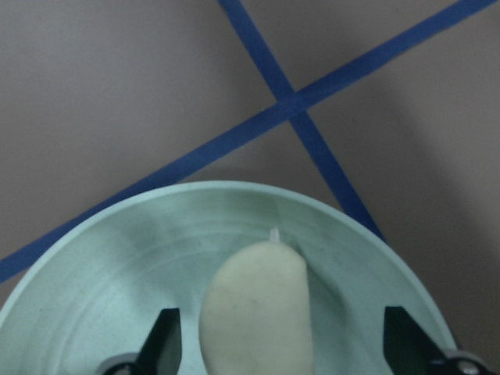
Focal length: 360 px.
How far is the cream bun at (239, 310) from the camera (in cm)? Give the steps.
Real size ~ 4.1 cm
Opposite edges: (200, 313), (309, 305)
Size in the image = sqrt((309 - 200)**2 + (313 - 305)**2) = 109 px
Distance = focal length * real size / size in the image = 360 * 4.1 / 109 = 13.5 cm
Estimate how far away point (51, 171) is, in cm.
17.6
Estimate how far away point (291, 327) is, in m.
0.131
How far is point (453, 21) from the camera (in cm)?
18.0
